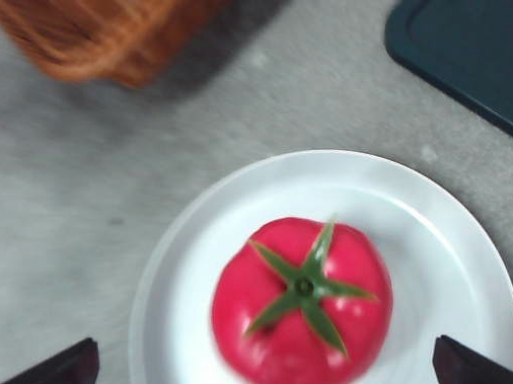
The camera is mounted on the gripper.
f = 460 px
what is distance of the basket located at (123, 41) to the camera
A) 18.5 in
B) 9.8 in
B) 9.8 in

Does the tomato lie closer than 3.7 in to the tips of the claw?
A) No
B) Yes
B) Yes

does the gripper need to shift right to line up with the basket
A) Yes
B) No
B) No

